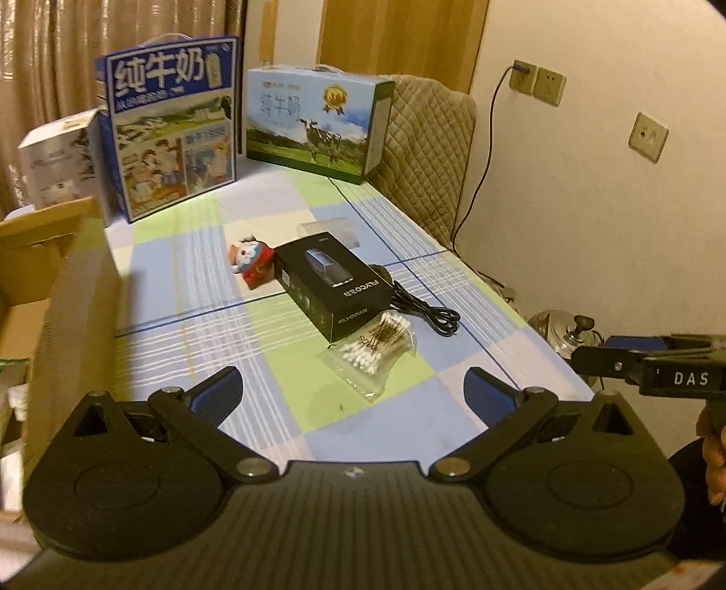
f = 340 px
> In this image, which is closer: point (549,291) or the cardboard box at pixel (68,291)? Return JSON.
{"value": "cardboard box at pixel (68,291)"}
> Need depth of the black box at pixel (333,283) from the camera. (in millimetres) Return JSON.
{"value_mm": 355}
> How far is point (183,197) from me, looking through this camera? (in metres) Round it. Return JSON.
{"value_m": 0.52}
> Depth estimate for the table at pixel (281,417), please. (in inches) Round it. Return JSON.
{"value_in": 11}
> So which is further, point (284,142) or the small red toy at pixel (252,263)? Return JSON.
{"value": "point (284,142)"}
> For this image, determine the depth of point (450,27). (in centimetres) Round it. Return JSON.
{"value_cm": 71}
